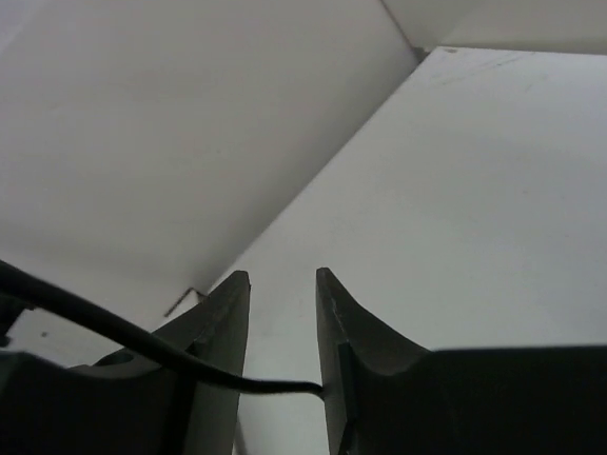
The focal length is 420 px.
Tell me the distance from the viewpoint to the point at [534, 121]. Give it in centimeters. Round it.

55cm

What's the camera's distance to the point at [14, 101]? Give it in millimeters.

685mm

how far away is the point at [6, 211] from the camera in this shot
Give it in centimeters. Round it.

74cm

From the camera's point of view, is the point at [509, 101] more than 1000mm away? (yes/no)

no

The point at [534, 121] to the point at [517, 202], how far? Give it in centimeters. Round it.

13cm

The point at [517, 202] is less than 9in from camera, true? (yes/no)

no

